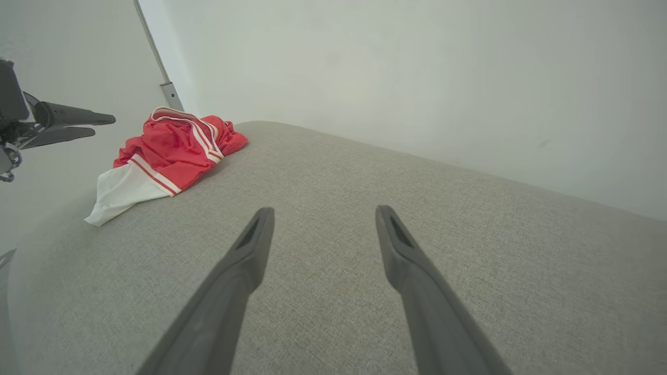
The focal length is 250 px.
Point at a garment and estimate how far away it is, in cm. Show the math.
Pixel: (168, 157)
Edges: (94, 206), (215, 116)
Span in the image = √((215 - 94)² + (206 - 116)²) = 151 px
True span ≈ 23.1 cm
Depth = focal length × true span / span in the image = 250 × 23.1 / 151 = 38.2 cm
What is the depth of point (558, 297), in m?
0.18
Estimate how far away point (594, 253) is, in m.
0.21
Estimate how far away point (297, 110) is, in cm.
72.1
